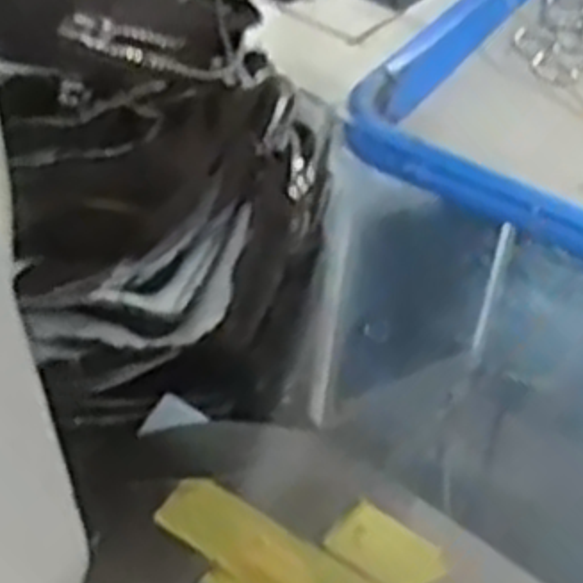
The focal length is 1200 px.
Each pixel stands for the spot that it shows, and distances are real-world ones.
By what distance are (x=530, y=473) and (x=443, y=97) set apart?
0.893ft

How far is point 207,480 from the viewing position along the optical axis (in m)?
0.43

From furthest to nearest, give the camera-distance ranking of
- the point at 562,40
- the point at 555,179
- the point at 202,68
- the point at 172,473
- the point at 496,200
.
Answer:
1. the point at 562,40
2. the point at 555,179
3. the point at 496,200
4. the point at 172,473
5. the point at 202,68

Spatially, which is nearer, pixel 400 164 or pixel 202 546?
pixel 202 546

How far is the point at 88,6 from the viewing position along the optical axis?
0.39 meters

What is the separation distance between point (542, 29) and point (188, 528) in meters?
0.43

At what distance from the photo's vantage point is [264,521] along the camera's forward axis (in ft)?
1.37

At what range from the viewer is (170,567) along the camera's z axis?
403 millimetres

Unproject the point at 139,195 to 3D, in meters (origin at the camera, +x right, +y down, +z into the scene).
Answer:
(-0.049, -0.031, 0.397)

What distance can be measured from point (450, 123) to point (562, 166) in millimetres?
66

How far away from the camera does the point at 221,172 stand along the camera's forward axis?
1.469ft

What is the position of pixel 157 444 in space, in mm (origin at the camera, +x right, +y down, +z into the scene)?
(-48, 55, 440)

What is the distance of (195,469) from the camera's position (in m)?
0.43

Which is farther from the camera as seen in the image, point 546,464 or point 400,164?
point 400,164

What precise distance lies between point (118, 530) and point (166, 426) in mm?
51

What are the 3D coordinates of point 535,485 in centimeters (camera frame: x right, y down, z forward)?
(9.5, 7.6, 46.4)

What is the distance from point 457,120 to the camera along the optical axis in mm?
663

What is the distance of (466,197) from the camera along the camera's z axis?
58.0 cm

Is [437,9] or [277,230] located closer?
[277,230]

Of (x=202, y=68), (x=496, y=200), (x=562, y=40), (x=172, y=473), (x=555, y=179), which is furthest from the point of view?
(x=562, y=40)

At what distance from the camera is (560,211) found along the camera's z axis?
0.56 metres

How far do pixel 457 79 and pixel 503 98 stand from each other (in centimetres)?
2.9

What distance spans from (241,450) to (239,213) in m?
0.09
